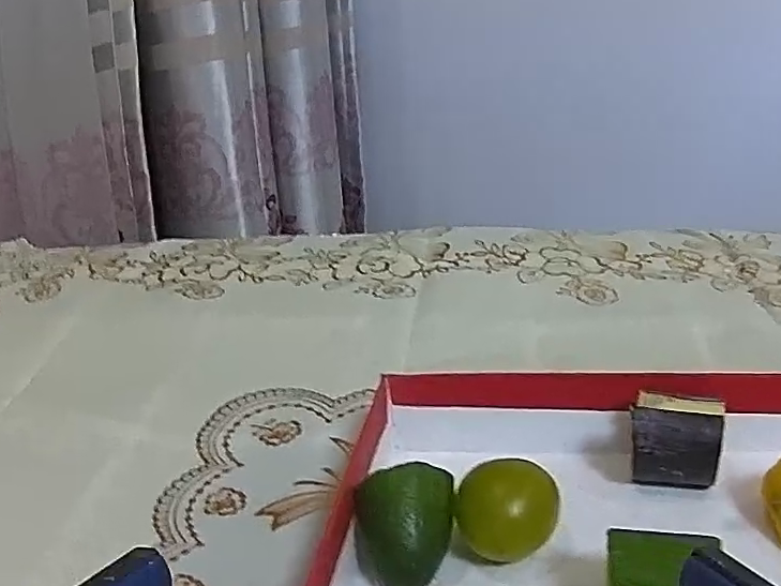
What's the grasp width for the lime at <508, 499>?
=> Around 3.3 centimetres, I'd say.
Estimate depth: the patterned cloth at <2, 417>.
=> Somewhere near 36.1 centimetres.
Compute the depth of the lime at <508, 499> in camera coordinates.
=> Its depth is about 25.4 centimetres.
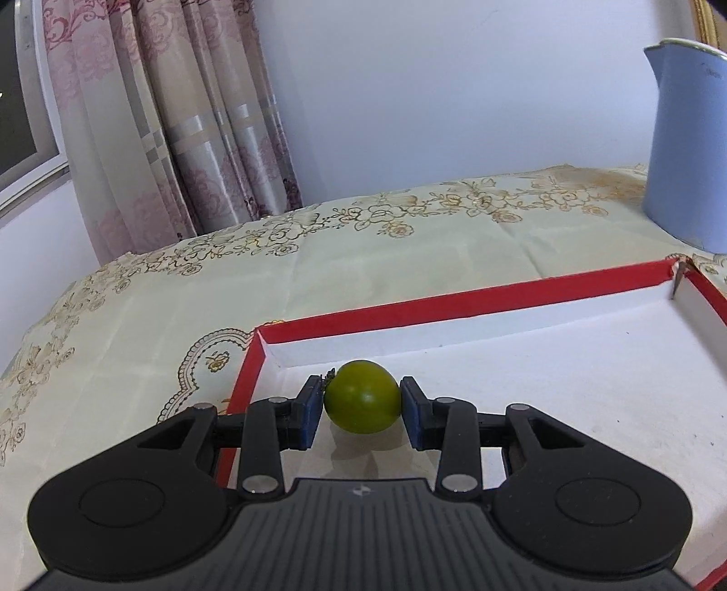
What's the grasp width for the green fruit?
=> Around 3.1 centimetres, I'd say.
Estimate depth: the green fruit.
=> Somewhere near 13.1 centimetres.
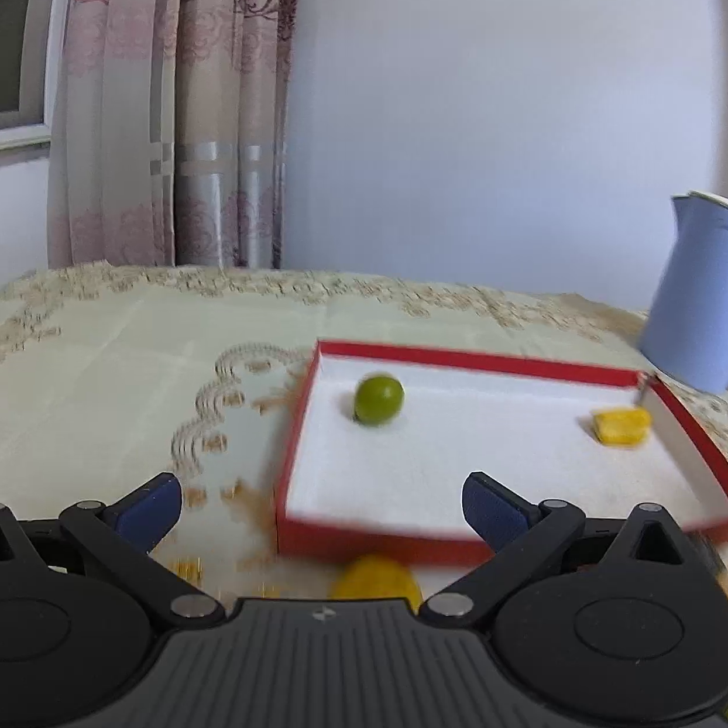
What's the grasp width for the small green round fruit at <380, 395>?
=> Around 3.3 centimetres, I'd say.
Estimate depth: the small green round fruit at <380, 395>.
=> Somewhere near 28.7 centimetres.
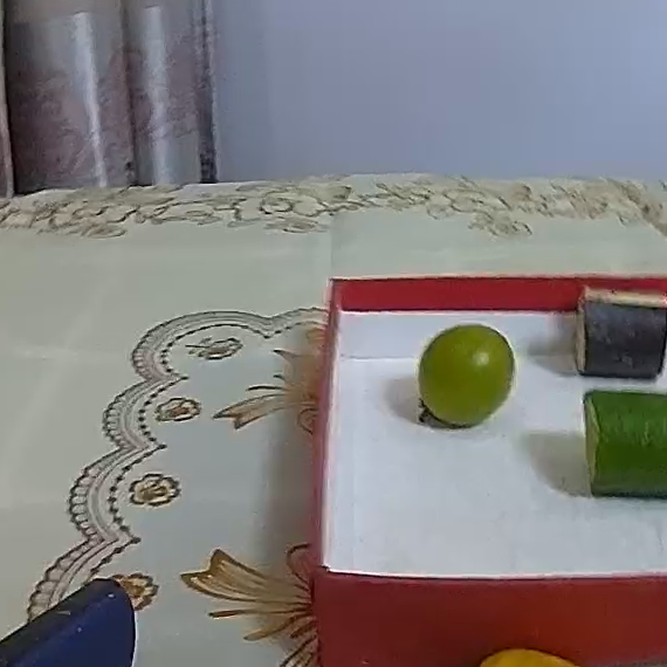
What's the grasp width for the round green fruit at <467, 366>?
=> Around 3.3 centimetres, I'd say.
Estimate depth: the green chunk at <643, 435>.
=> Somewhere near 25.8 centimetres.
